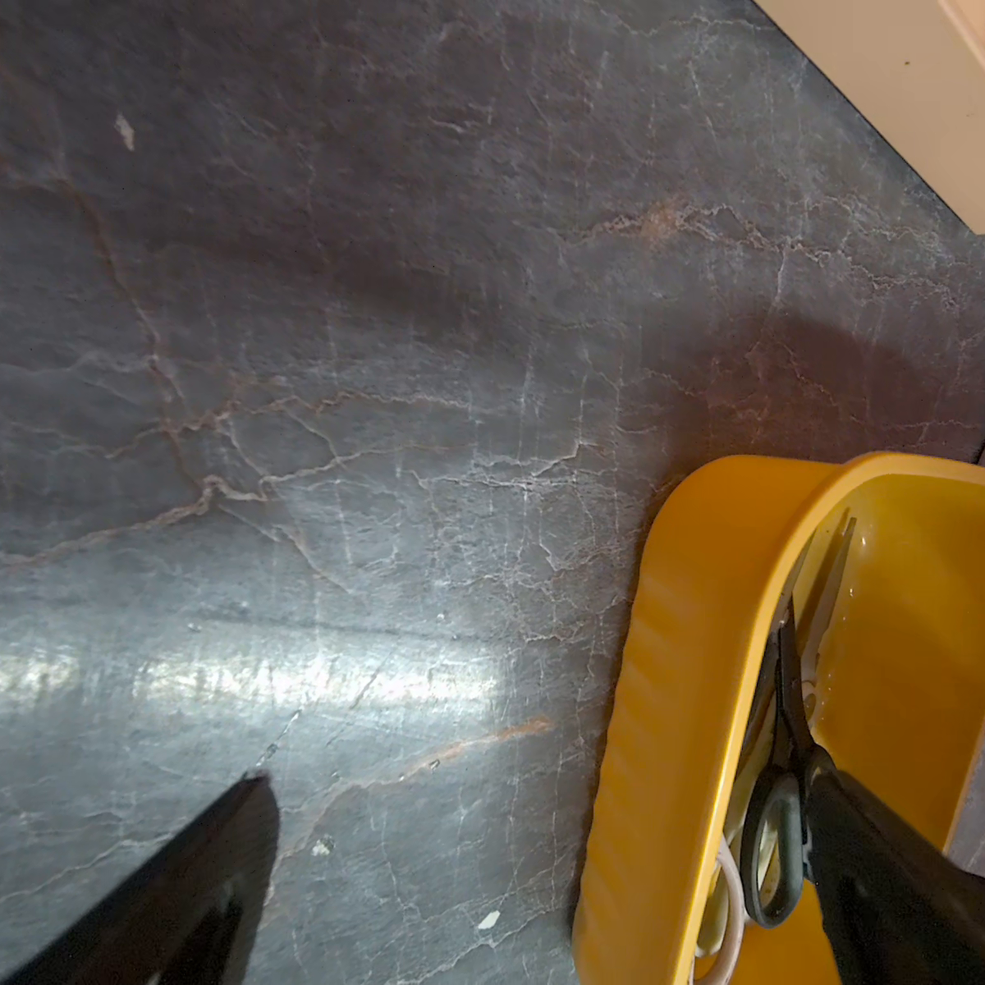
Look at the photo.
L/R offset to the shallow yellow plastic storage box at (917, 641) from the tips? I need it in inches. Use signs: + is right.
6.7
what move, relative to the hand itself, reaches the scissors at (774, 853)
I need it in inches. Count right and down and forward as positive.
(4.0, 6.1, 3.4)
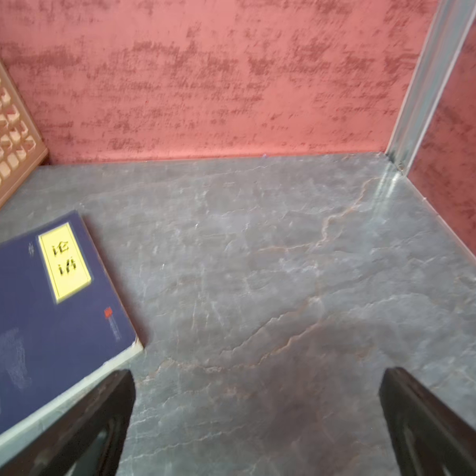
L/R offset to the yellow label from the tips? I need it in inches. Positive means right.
-7.5
